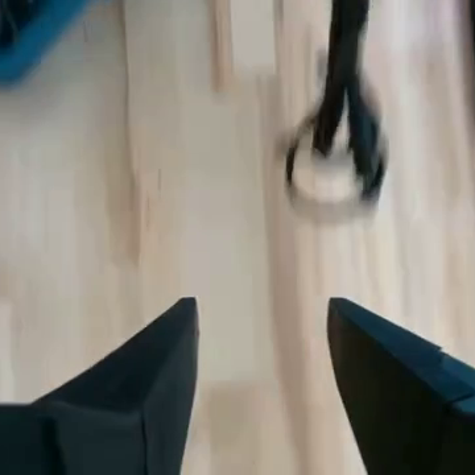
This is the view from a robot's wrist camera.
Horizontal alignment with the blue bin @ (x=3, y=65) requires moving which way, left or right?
Should be left.
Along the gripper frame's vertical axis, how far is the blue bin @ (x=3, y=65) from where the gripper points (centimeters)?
It's 6.5 centimeters up.
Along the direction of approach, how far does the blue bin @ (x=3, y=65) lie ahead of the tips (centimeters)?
18.2 centimeters along the approach axis.
